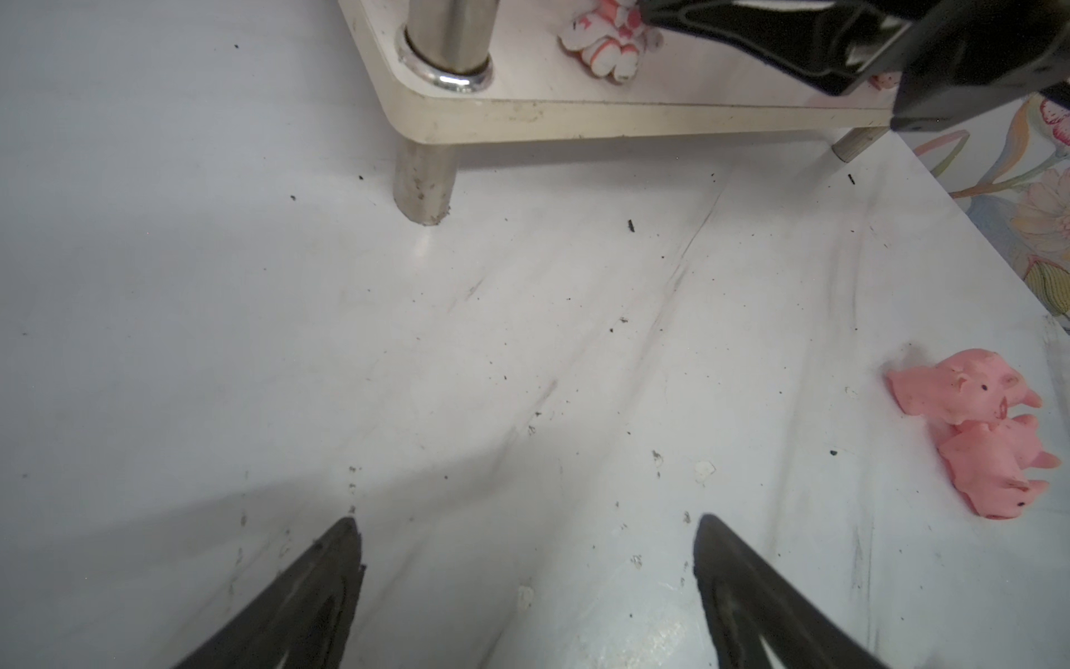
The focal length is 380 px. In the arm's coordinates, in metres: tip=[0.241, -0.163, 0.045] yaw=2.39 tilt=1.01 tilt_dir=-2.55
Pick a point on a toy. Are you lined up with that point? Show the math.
Toy: at (611, 38)
Where the gripper would land, going straight down: (485, 543)
Error right in the picture ~ 0.022 m
Error up in the picture ~ 0.161 m
Picture right, in the arm's axes = (cos(yaw), sin(yaw)) = (cos(2.39), sin(2.39)) = (-0.731, 0.683)
Picture up, in the arm's axes = (-sin(yaw), cos(yaw)) = (-0.683, -0.731)
Move = error right * picture right + error up * picture up = 0.022 * (-0.731, 0.683) + 0.161 * (-0.683, -0.731) = (-0.126, -0.103) m
Goal = tip + move = (0.241, -0.163) + (-0.126, -0.103) = (0.115, -0.266) m
Distance to move = sqrt((-0.126)**2 + (-0.103)**2) = 0.163 m
Lined up (within 0.02 m)? 0.163 >= 0.02, so no
